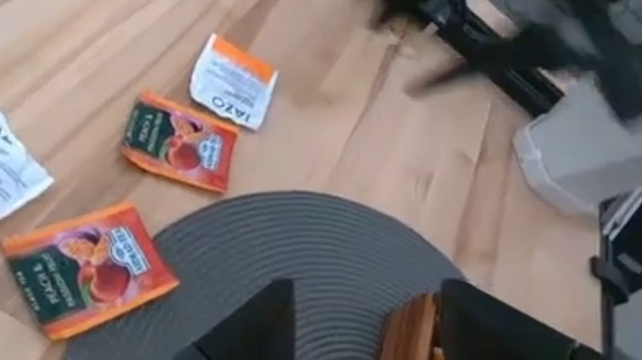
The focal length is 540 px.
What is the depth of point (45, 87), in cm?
34.4
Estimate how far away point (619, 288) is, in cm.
58.9
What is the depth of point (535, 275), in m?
0.531
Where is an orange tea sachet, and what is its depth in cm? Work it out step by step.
Location: (89, 268)
Endpoints: (23, 294), (150, 239)
Apparent size = √((150 - 23)² + (294 - 239)²) = 138 px
True size ≈ 7.4 cm
Distance from the camera = focal length × true size / apparent size = 540 × 7.4 / 138 = 29.0 cm
